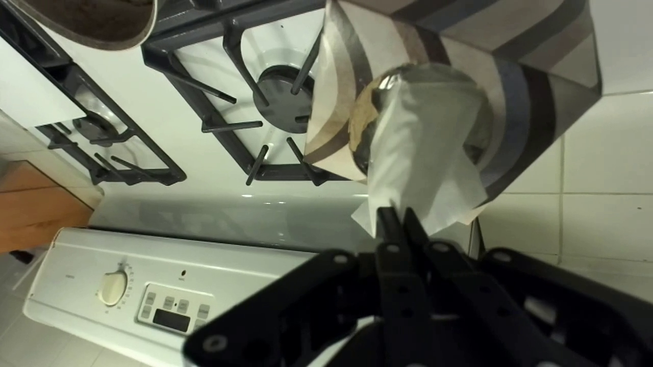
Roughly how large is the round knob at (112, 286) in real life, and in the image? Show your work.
Real size ≈ 5.1 cm
Edges: (107, 305), (117, 271)
Size in pixels = sqrt((117 - 107)^2 + (305 - 271)^2) = 35 px
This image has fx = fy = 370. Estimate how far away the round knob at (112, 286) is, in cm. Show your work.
Depth = focal length * real size / size in pixels = 370 * 5.1 / 35 = 53.9 cm
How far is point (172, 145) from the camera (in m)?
0.571
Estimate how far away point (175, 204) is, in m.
0.746
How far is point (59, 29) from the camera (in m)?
0.309
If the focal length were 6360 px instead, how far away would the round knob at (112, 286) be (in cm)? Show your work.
Depth = focal length * real size / size in pixels = 6360 * 5.1 / 35 = 926.7 cm
